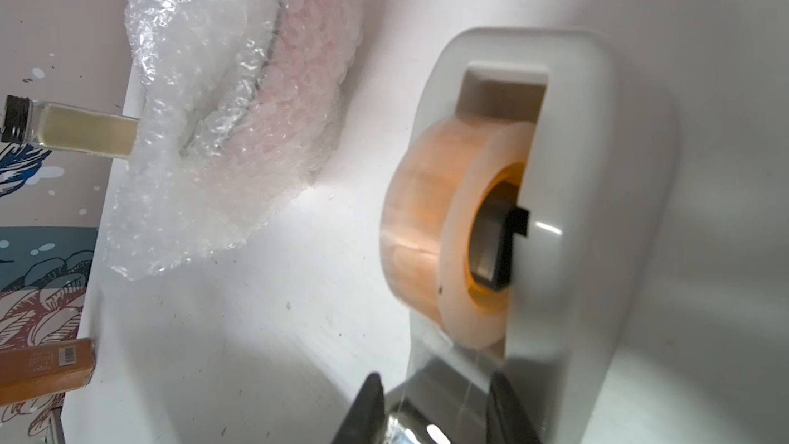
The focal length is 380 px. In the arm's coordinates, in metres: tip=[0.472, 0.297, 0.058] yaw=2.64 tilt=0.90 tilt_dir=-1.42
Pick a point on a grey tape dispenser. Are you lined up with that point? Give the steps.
Grey tape dispenser: at (568, 194)
Spot straight below the gripper: (464, 381)
Offset right in the picture ≈ 0.038 m
Offset up in the picture ≈ 0.043 m
Picture right, in the arm's axes = (cos(yaw), sin(yaw)) = (cos(2.64), sin(2.64)) = (-0.877, 0.481)
Picture up, in the arm's axes = (-sin(yaw), cos(yaw)) = (-0.481, -0.877)
Move = offset right * picture right + offset up * picture up = 0.038 * (-0.877, 0.481) + 0.043 * (-0.481, -0.877) = (-0.054, -0.019) m
New position = tip + move = (0.472, 0.297) + (-0.054, -0.019) = (0.418, 0.278) m
Length of the move = sqrt((-0.054)^2 + (-0.019)^2) = 0.057 m
Lined up (within 0.02 m)? 0.057 >= 0.02, so no
